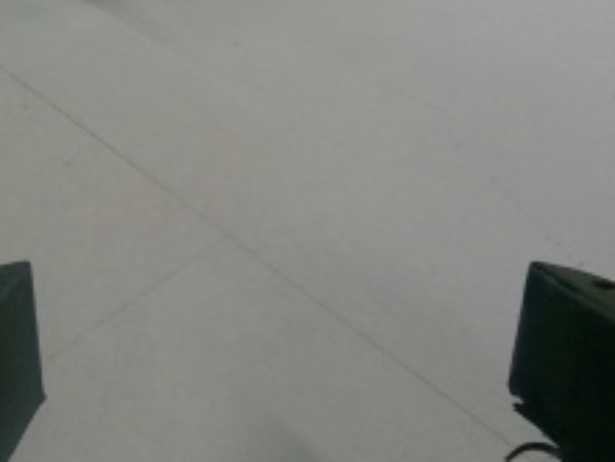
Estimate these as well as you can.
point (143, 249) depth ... 18 centimetres
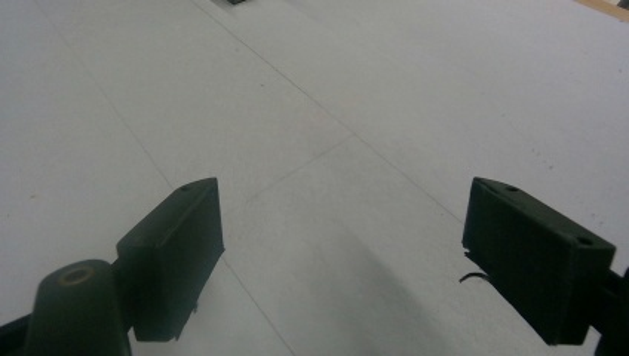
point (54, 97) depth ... 18 centimetres
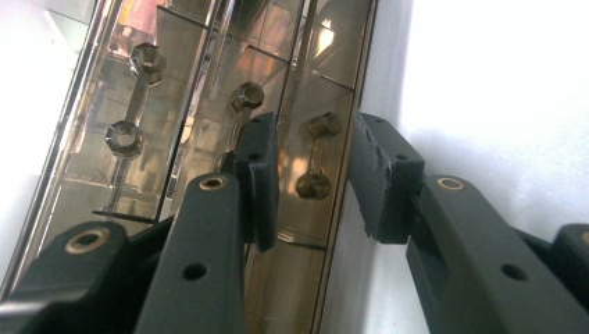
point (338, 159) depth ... 13 centimetres
